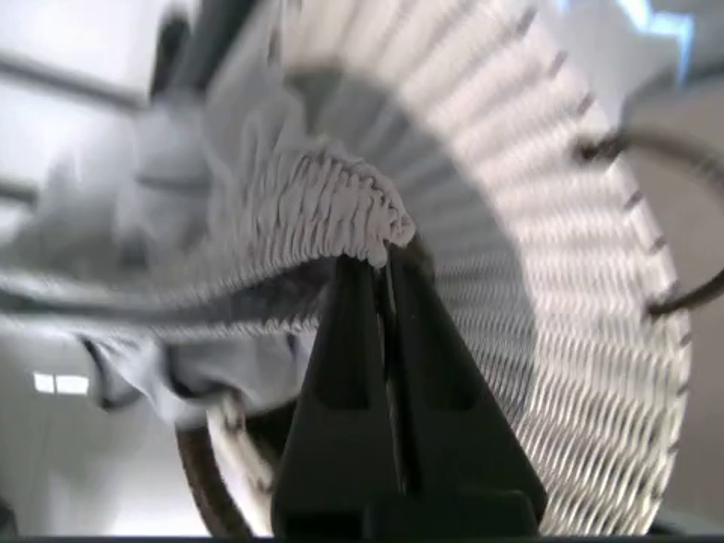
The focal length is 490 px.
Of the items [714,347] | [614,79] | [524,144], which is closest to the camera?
[524,144]

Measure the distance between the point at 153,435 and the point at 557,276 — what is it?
20.81 inches

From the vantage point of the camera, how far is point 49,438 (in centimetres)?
56.5

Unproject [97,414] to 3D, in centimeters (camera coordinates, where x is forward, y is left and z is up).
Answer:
(59.0, 33.4, -18.0)

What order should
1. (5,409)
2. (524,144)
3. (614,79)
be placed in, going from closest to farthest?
(524,144)
(5,409)
(614,79)

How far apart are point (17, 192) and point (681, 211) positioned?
108.8cm

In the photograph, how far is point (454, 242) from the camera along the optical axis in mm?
522

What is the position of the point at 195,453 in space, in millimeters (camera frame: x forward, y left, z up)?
(183, 65, -70)

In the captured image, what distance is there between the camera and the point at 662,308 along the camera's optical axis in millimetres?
363

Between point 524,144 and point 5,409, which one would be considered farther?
point 5,409

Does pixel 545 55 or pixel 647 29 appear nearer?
pixel 545 55

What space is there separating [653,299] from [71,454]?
645 mm

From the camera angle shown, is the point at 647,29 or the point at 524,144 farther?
the point at 647,29

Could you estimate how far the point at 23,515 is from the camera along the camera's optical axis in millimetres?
552

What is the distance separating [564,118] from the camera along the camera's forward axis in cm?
32.4

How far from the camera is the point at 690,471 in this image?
87.4 cm

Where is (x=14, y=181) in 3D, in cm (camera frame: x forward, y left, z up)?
(54.1, 40.8, 10.6)

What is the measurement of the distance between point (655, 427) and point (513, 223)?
194 millimetres

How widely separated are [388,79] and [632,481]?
0.371 metres

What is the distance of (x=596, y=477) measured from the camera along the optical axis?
407mm

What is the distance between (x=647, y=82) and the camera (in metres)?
1.090

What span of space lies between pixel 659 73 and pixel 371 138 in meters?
0.957

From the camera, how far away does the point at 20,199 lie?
1.784ft
